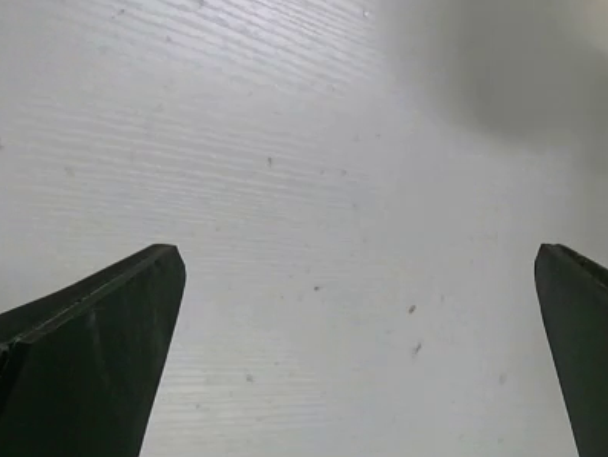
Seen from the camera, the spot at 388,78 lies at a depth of 0.32 m.
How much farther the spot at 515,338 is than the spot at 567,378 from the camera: 0.29 m.
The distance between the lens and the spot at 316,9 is 0.29 m.
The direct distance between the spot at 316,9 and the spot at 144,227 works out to 0.13 m.
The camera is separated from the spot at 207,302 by 0.29 m.
